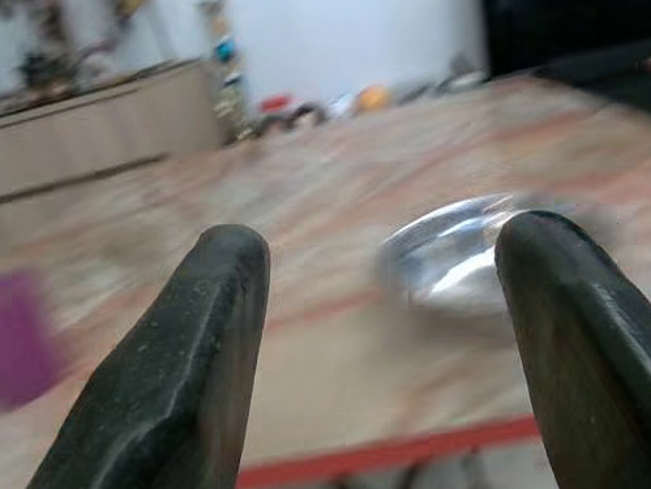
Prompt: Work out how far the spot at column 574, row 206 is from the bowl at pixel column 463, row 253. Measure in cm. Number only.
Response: 11

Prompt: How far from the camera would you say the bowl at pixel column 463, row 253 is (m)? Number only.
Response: 0.38

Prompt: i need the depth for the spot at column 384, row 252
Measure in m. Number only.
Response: 0.38

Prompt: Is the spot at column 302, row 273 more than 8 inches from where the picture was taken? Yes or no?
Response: yes

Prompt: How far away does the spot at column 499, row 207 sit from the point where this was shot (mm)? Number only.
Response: 378

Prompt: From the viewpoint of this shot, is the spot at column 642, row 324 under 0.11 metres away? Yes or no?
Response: yes

